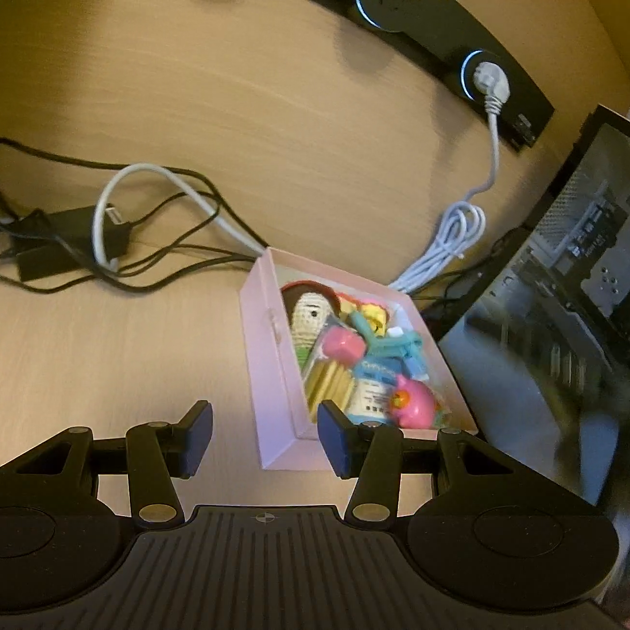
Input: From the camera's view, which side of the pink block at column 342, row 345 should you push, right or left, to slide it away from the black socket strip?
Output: right
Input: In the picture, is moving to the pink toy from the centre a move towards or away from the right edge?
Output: towards
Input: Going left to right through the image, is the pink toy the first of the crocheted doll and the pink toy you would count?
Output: no
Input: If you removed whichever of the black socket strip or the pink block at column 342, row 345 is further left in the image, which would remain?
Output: the black socket strip
